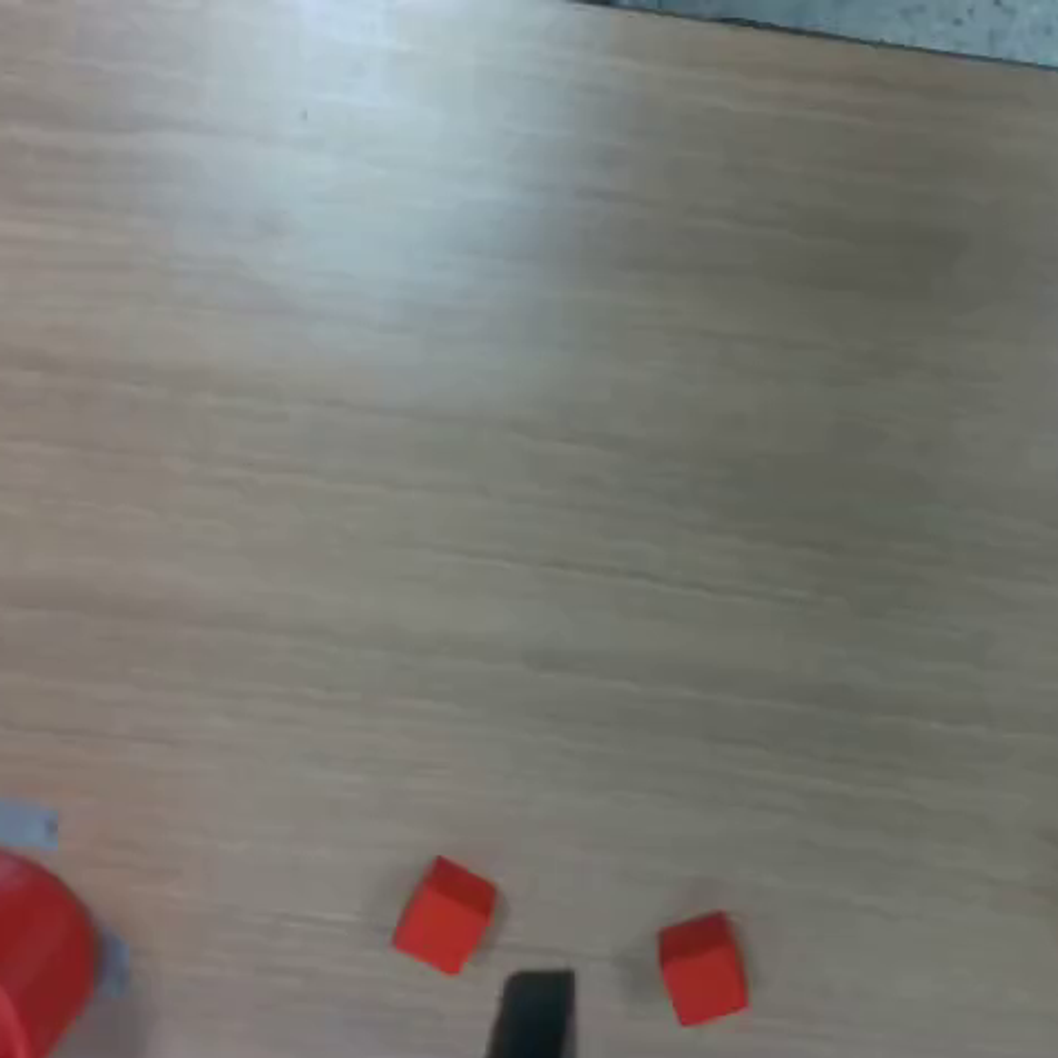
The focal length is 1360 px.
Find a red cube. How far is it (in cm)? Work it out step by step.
Pixel: (704, 970)
Edges: (688, 922), (719, 1015)
Size in the image = √((719 − 688)² + (1015 − 922)²) = 98 px
Physical size ≈ 3.3 cm
Depth = focal length × physical size ÷ size in the image = 1360 × 3.3 ÷ 98 = 45.8 cm
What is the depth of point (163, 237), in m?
0.45
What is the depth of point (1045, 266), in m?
0.46
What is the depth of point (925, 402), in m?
0.46
